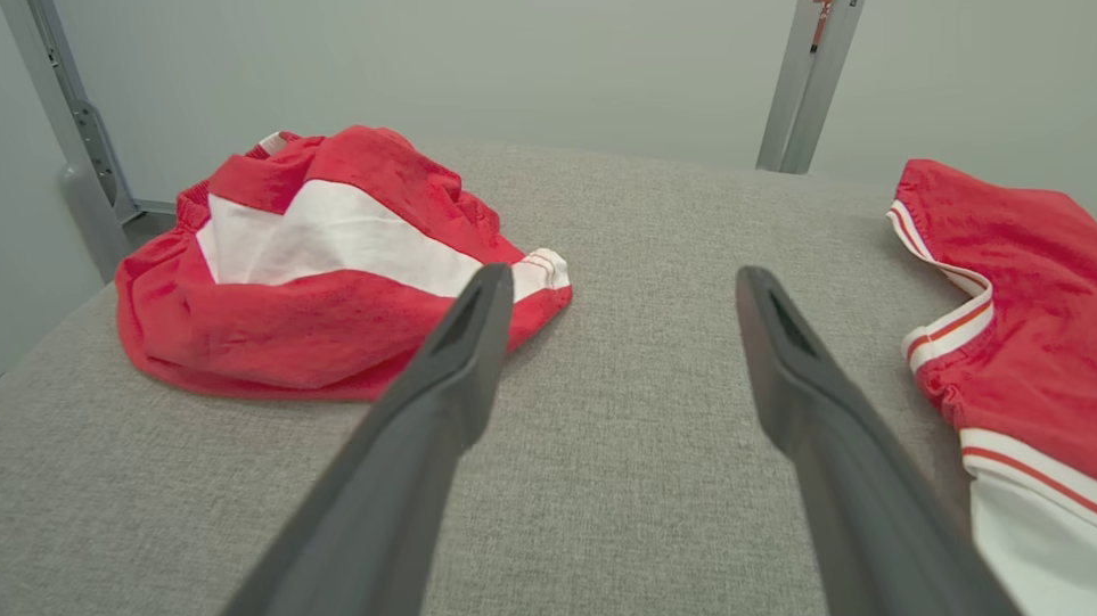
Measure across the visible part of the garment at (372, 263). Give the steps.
Actual span: about 23.1 cm
Endpoints: (123, 263), (564, 263)
Apparent span = 564 - 123 = 441 px
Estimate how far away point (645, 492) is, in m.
0.21
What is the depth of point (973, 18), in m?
0.67
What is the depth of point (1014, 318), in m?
0.30
